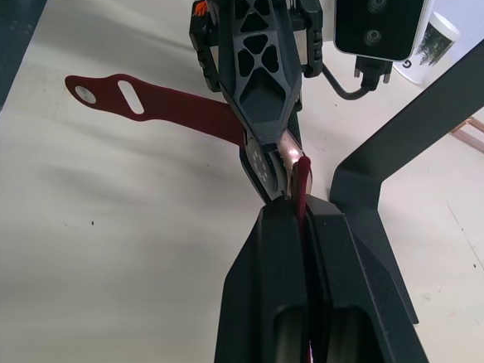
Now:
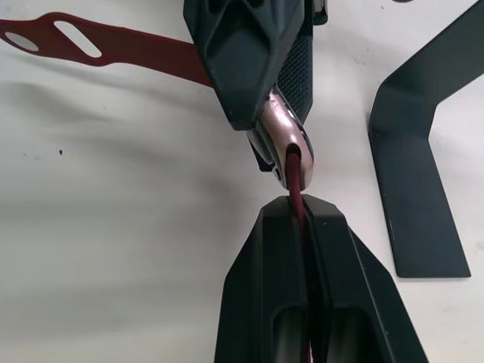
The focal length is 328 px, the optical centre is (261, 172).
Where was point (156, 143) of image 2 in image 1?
[165, 214]
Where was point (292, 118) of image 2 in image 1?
moved
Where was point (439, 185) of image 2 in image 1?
[388, 246]
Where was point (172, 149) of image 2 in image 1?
[178, 218]
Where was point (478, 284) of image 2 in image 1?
[426, 329]
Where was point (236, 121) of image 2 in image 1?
moved
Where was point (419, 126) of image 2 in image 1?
[369, 199]
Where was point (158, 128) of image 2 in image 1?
[167, 201]
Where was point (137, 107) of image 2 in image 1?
[151, 185]
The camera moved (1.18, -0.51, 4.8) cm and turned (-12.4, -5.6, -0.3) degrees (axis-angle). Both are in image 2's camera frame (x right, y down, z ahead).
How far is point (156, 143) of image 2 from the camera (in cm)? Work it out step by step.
In image 1: (165, 214)
Lens distortion: small
Corrected for the turn = (165, 214) rotated by (12.4, 5.6, 0.3) degrees = (199, 142)
Shift in x = 199 - 156 = 43 px
Pixels from centre = 199 - 261 = -62 px
Depth = (focal length * move right - pixels from centre * move ahead) / shift = (328 * 1.18 - (-62) * 4.8) / 43 = (387.04 - (-297.6)) / 43 = 684.64 / 43 = 15.9 cm
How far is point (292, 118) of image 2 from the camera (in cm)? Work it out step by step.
In image 1: it moved, so can't triangulate
Depth by eye: about 8.3 cm
